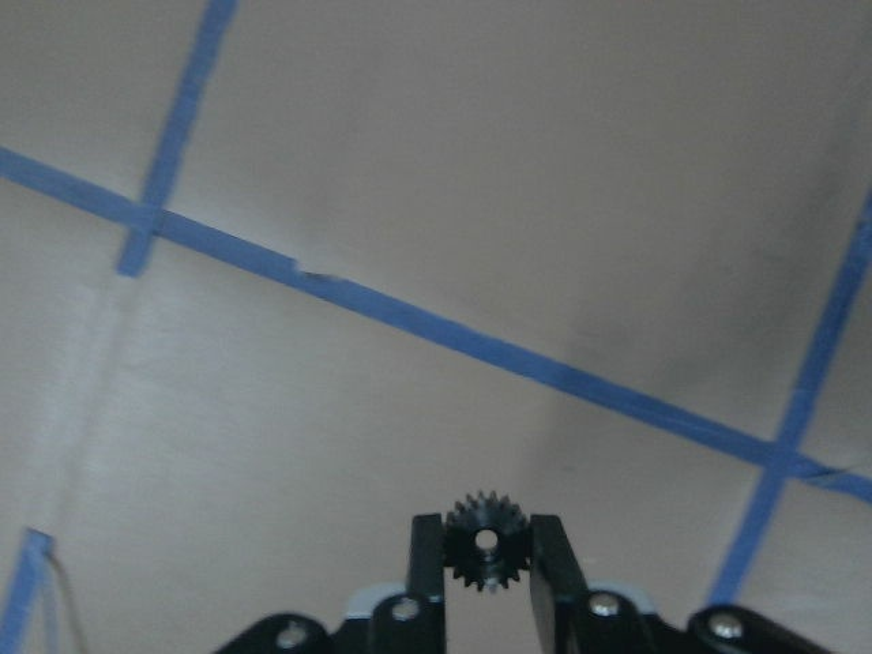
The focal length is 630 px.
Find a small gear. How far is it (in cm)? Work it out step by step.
Location: (485, 527)
Opposite edges: (444, 541), (529, 541)
Size in the image = 529 − 444 = 85 px
Real size ≈ 1.9 cm
Distance from the camera = focal length × real size ÷ size in the image = 630 × 1.9 ÷ 85 = 14.1 cm
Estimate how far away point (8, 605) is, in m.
0.236
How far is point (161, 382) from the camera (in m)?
0.229
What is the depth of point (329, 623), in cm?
10.5
